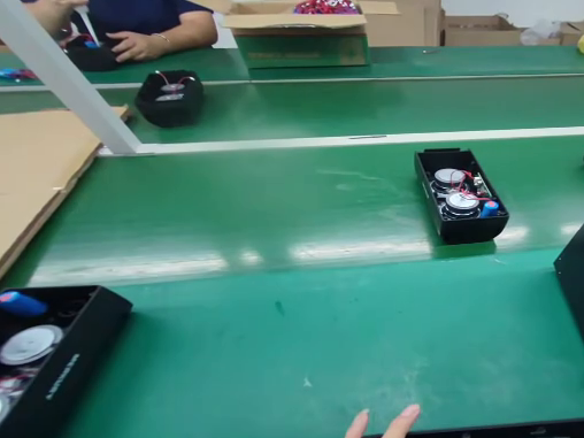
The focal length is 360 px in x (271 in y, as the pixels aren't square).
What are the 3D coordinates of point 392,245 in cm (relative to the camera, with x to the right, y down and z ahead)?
(13.8, 4.8, 50.7)

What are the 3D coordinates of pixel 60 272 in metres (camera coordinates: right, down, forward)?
(-0.290, 0.103, 0.622)

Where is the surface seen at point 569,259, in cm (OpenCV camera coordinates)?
(31.7, 5.7, 34.6)

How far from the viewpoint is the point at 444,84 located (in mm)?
1045

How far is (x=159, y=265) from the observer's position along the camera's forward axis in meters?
0.572

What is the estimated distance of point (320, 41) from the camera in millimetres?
1102

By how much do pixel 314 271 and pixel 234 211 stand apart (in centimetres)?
21.7

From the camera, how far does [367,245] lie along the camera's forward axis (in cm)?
51.8

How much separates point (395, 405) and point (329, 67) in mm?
1141

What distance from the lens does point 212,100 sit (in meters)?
1.256

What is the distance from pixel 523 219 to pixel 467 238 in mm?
143

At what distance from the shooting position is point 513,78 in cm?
98.5

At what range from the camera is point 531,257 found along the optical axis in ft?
1.390

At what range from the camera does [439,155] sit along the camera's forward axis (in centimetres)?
57.1

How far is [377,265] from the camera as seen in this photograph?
0.473 m
